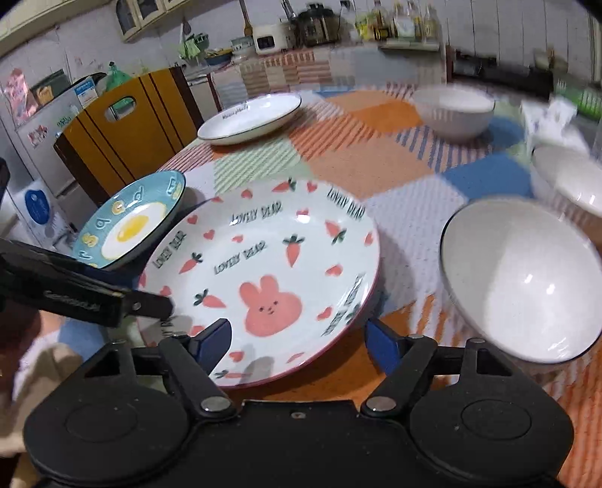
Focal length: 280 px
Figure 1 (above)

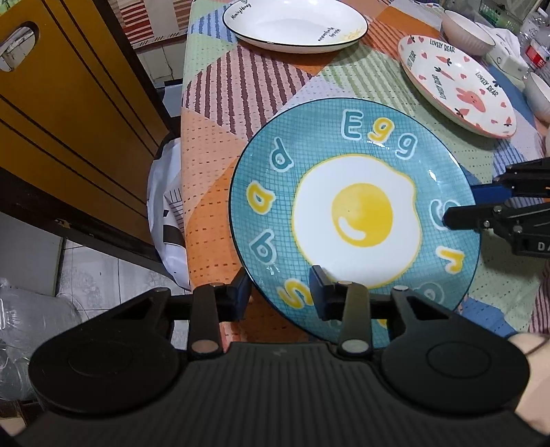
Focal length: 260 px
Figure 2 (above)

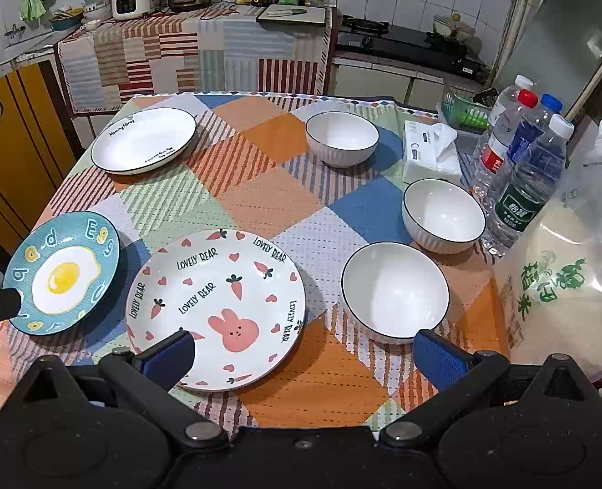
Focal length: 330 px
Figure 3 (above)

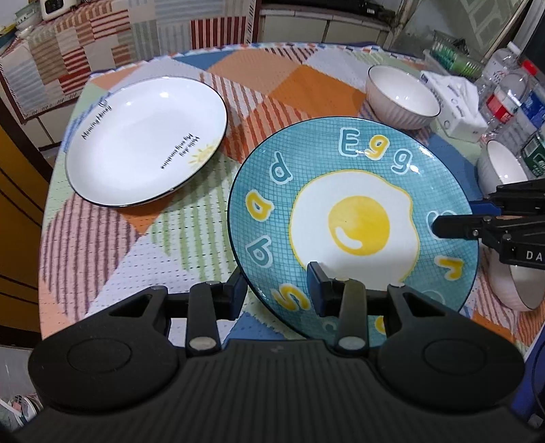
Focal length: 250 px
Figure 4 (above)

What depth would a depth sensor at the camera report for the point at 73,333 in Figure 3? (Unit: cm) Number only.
33.9

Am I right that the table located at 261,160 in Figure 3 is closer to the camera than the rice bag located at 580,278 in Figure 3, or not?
no

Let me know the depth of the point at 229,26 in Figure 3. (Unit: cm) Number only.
117.3

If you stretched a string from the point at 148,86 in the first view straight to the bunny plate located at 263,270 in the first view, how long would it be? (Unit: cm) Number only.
69.6

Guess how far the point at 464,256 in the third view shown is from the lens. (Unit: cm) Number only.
44.7

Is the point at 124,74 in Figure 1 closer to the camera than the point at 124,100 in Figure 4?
no

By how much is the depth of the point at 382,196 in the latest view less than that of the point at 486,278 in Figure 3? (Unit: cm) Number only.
22.8

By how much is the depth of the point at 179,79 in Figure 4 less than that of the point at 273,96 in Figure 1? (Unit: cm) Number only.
22.1

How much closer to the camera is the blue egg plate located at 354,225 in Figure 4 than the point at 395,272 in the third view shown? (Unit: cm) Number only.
20.4

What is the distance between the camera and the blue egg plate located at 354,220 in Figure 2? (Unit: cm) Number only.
19.1

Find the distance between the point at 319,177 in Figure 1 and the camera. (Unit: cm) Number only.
31.7

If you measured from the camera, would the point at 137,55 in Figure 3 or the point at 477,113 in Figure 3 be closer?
point at 477,113 in Figure 3

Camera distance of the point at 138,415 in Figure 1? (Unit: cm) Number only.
4.7

